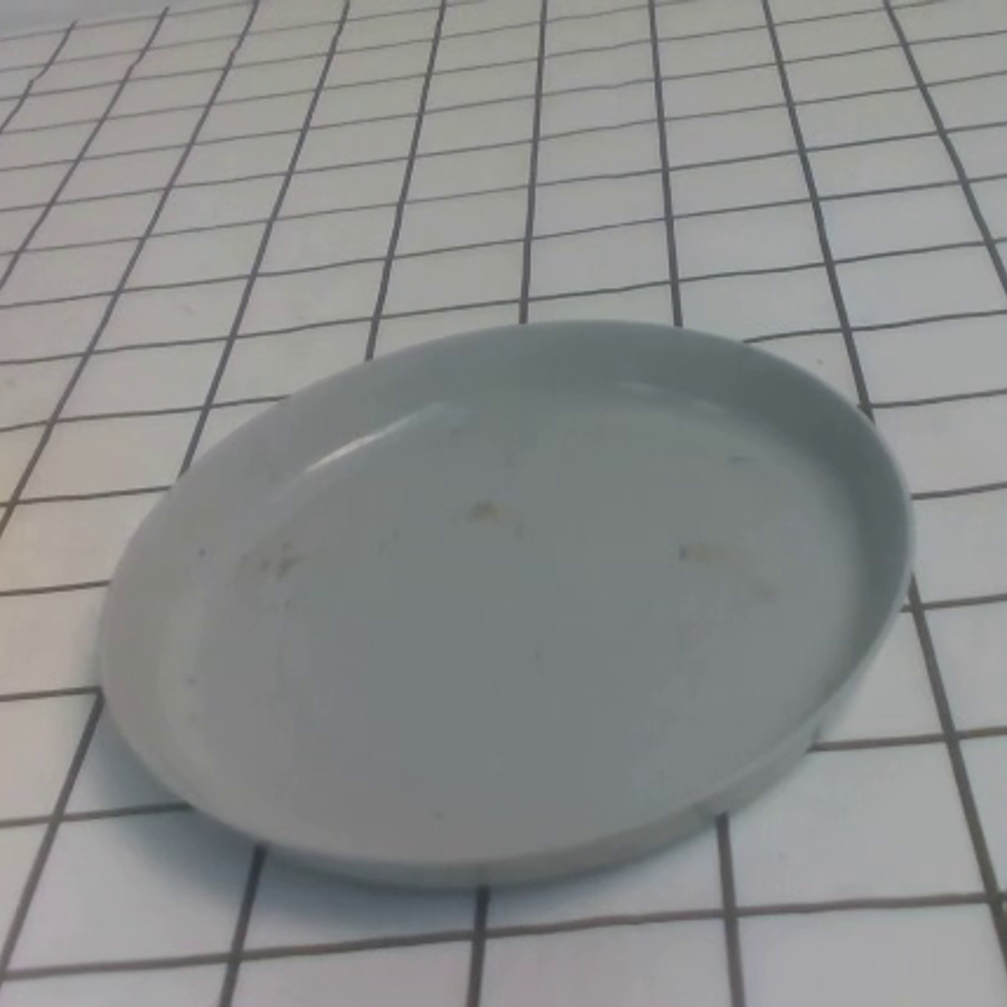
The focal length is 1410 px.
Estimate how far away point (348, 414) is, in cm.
39.2
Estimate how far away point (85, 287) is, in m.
0.481
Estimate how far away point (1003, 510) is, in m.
0.346
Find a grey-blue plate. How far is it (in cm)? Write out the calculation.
Position in the image: (517, 597)
Opposite edges: (101, 643), (910, 566)
Size in the image = √((910 − 101)² + (643 − 566)²) = 813 px
Physical size ≈ 18.3 cm
Depth = focal length × physical size / size in the image = 1410 × 18.3 / 813 = 31.7 cm
